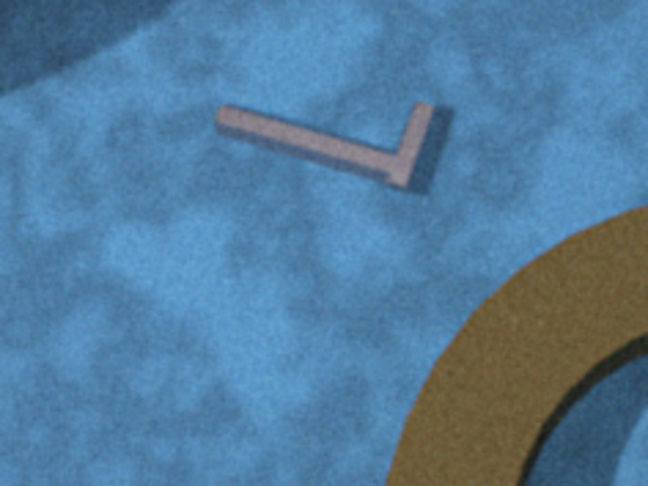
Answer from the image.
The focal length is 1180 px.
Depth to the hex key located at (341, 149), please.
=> 22.0cm
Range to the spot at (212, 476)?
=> 21.6cm
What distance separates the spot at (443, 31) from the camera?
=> 22.9cm
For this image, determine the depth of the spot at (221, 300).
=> 22.4cm
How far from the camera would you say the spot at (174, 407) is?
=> 22.1cm
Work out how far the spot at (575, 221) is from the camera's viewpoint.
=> 21.3cm
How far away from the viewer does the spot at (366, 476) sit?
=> 21.0cm
